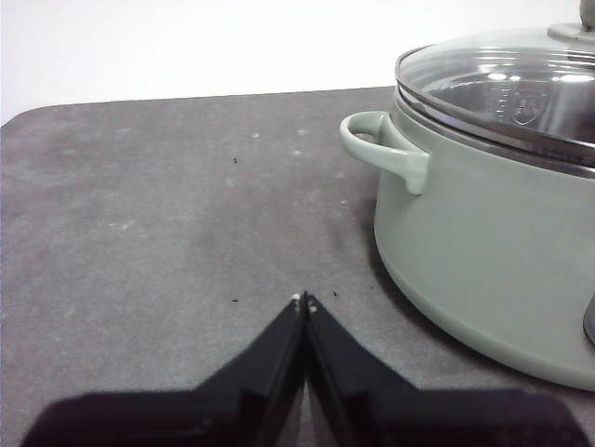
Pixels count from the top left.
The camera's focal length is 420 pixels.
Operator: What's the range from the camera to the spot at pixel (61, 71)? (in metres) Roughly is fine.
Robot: 0.70 meters.
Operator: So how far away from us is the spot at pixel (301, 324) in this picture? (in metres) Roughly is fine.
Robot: 0.11 meters.
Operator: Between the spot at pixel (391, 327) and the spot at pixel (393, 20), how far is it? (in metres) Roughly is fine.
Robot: 0.62 meters.
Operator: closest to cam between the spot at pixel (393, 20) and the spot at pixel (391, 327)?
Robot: The spot at pixel (391, 327).
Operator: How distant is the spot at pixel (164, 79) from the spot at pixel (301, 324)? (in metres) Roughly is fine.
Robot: 0.72 meters.
